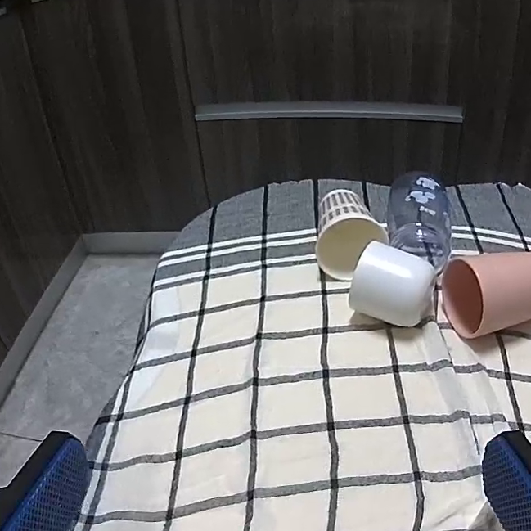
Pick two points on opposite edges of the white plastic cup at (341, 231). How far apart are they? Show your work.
Real size ≈ 7.3 cm
Edge pixels: (317, 259), (365, 206)
Size in the image = √((365 − 317)² + (259 − 206)²) = 72 px
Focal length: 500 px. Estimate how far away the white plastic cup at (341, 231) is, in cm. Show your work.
Depth = focal length × real size ÷ size in the image = 500 × 7.3 ÷ 72 = 50.7 cm
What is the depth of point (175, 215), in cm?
127.6
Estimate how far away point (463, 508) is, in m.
0.324
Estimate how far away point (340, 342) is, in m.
0.457
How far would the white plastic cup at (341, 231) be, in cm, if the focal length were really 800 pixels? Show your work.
Depth = focal length × real size ÷ size in the image = 800 × 7.3 ÷ 72 = 81.1 cm
